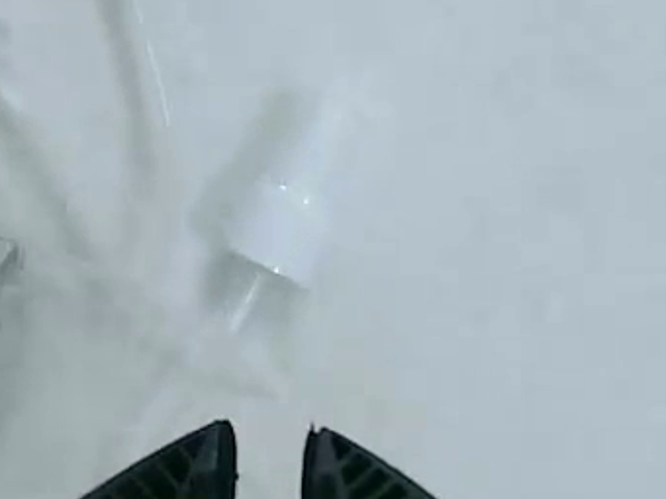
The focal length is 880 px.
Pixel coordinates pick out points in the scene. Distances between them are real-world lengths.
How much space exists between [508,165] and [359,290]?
4.6cm

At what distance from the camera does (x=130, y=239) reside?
0.707ft

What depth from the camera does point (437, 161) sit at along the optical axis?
21.5 cm

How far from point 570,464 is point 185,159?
0.121 metres

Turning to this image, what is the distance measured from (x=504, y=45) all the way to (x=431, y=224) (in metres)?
0.045

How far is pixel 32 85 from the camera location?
0.216 metres

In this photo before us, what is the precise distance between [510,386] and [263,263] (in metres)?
0.067

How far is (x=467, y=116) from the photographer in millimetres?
215

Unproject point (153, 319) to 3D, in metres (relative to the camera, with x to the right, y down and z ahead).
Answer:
(-0.044, 0.017, 0.215)

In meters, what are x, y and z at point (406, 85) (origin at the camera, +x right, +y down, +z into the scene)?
(0.017, -0.039, 0.215)

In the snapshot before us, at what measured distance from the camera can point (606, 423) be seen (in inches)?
8.54

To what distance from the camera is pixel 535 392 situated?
21.6 centimetres

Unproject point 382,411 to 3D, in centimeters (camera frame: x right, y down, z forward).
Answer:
(1.2, 4.0, 21.5)

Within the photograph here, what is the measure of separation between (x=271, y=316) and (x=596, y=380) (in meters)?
0.081

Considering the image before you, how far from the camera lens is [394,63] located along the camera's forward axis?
21.5 cm

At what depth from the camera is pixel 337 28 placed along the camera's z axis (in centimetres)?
21.5

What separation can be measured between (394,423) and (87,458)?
0.077m

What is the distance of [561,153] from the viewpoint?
0.708 ft
